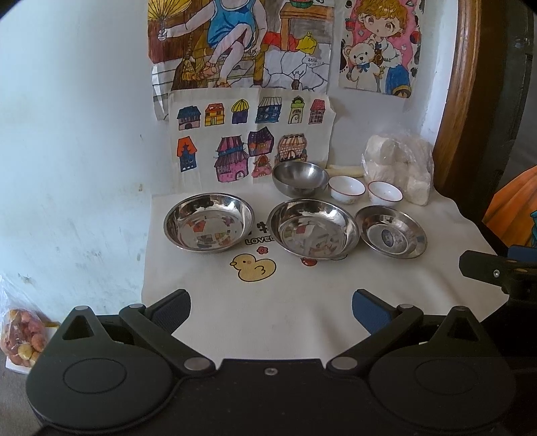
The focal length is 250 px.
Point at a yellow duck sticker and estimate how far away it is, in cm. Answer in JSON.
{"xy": [252, 270], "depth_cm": 39.4}
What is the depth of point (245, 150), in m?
0.539
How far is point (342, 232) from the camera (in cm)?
45.2
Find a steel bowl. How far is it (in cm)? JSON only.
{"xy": [205, 223], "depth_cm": 46.5}
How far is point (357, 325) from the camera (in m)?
0.323
